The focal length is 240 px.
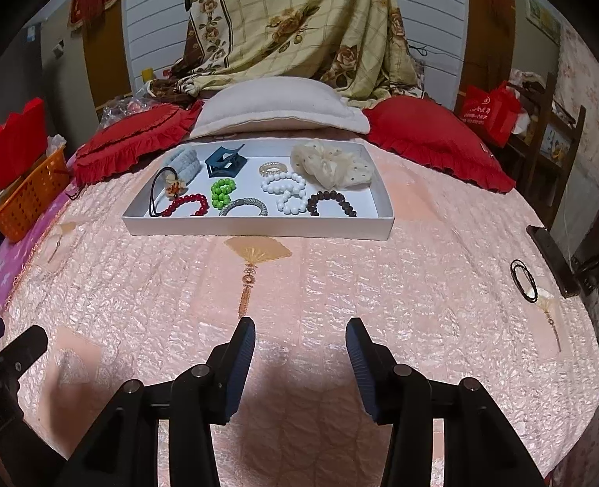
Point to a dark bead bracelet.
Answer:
(331,202)

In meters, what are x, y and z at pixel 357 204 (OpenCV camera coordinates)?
(0.076, -0.052, 0.311)

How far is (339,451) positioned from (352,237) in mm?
212

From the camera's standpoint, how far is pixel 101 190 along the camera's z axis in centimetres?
36.6

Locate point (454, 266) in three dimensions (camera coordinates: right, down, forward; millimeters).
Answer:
(180, 23, 238)

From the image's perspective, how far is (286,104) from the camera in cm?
43.4

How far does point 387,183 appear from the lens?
0.343 metres

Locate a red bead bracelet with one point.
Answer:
(191, 204)

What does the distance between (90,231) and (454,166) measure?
2.185 ft

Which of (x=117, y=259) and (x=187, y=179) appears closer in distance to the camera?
(x=117, y=259)

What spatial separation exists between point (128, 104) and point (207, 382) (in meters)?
1.165

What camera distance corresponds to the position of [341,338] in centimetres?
18.5

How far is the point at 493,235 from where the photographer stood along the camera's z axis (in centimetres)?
28.2

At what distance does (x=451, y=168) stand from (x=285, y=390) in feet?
1.542

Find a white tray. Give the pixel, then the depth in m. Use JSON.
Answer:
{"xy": [255, 228], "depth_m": 0.265}

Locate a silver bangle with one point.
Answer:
[243, 206]

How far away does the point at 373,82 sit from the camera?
83.8 centimetres

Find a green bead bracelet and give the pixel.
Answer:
(223,192)

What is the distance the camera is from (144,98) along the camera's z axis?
701 mm

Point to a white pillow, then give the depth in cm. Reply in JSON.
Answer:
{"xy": [279, 103], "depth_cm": 43.4}

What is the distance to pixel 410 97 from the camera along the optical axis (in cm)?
52.7

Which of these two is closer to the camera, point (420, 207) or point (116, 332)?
point (116, 332)
